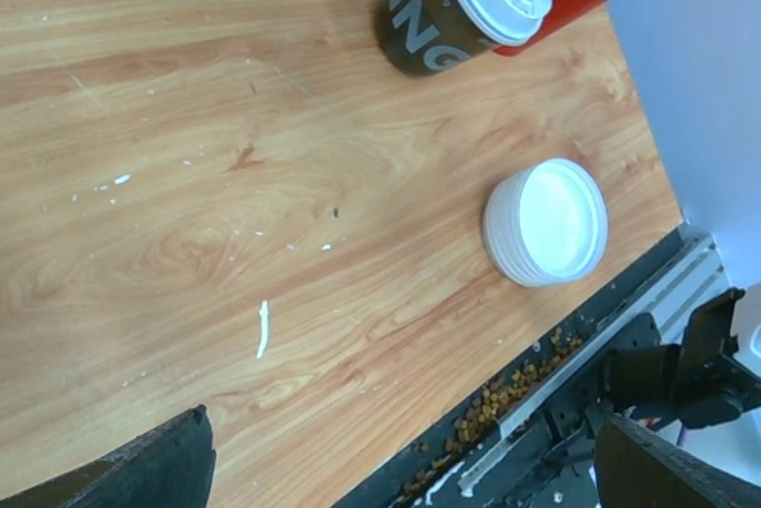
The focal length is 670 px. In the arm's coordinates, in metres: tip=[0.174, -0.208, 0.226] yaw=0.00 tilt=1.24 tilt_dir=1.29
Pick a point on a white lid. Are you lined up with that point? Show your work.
White lid: at (504, 6)
Going straight down, the gripper lands at: (109, 466)
Offset right in the picture ≈ 0.163 m
Offset up in the picture ≈ 0.277 m
Picture right, in the arm's axes = (cos(yaw), sin(yaw)) = (cos(0.00), sin(0.00)) = (1.000, 0.000)
Picture up, in the arm's axes = (-sin(yaw), cos(yaw)) = (0.000, 1.000)
Move = offset right * picture right + offset up * picture up = 0.163 * (1.000, 0.000) + 0.277 * (0.000, 1.000) = (0.163, 0.277) m
New position = tip + move = (0.174, -0.208) + (0.163, 0.277) = (0.337, 0.069) m
Length of the move = sqrt(0.163^2 + 0.277^2) = 0.321 m
Lined up (within 0.02 m)? 0.321 >= 0.02, so no
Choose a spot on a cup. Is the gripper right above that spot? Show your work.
Cup: at (448, 14)
Going straight down, the gripper lands at: (109, 466)
Offset right in the picture ≈ 0.147 m
Offset up in the picture ≈ 0.282 m
Picture right, in the arm's axes = (cos(yaw), sin(yaw)) = (cos(0.00), sin(0.00)) = (1.000, 0.000)
Picture up, in the arm's axes = (-sin(yaw), cos(yaw)) = (0.000, 1.000)
Move = offset right * picture right + offset up * picture up = 0.147 * (1.000, 0.000) + 0.282 * (0.000, 1.000) = (0.147, 0.282) m
New position = tip + move = (0.174, -0.208) + (0.147, 0.282) = (0.321, 0.074) m
Length of the move = sqrt(0.147^2 + 0.282^2) = 0.318 m
Lined up (within 0.02 m)? 0.318 >= 0.02, so no
